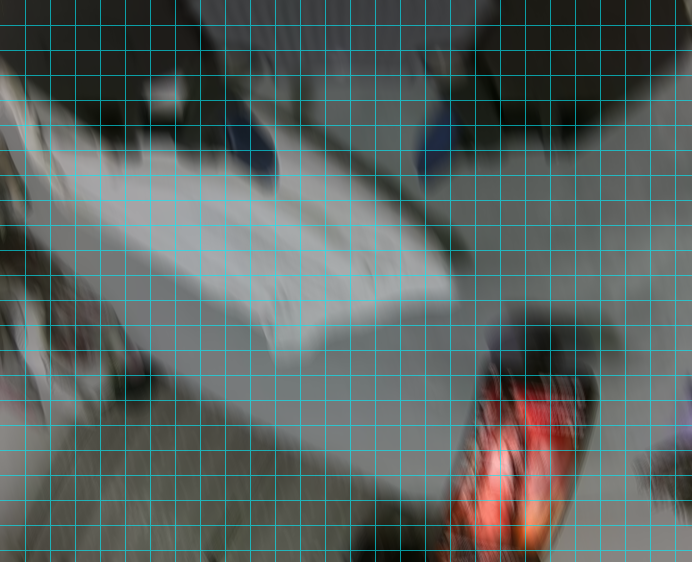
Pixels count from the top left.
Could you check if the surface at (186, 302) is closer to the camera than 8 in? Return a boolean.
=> False
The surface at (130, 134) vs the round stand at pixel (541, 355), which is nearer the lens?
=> The surface at (130, 134).
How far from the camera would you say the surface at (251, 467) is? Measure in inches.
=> Approximately 85.0 in.
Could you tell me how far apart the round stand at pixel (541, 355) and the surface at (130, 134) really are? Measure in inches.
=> Approximately 10.6 in.
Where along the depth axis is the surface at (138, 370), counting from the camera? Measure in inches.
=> Approximately 68.0 in.
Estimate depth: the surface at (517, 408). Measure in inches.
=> Approximately 7.5 in.
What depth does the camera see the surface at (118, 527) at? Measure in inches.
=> Approximately 65.1 in.
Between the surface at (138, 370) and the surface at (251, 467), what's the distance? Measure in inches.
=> Approximately 40.4 in.
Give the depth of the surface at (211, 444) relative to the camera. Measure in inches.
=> Approximately 84.8 in.
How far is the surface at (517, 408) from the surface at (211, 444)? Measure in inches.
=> Approximately 96.6 in.
